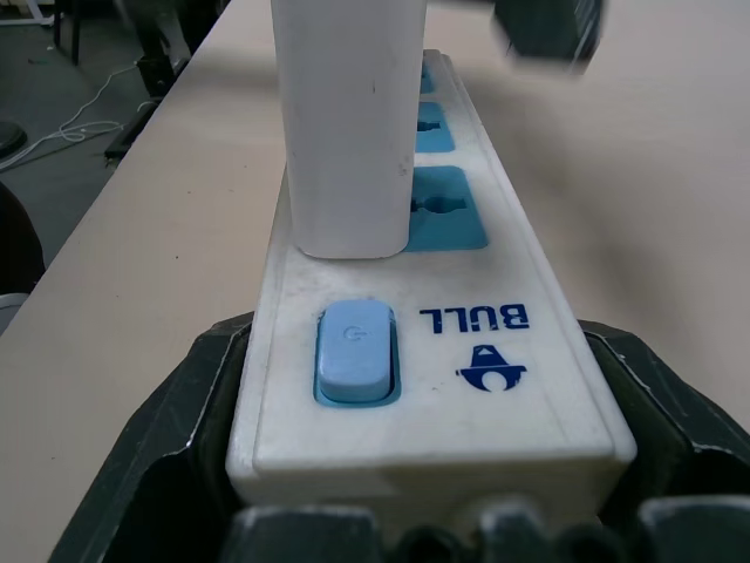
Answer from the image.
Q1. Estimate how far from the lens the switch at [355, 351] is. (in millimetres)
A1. 68 millimetres

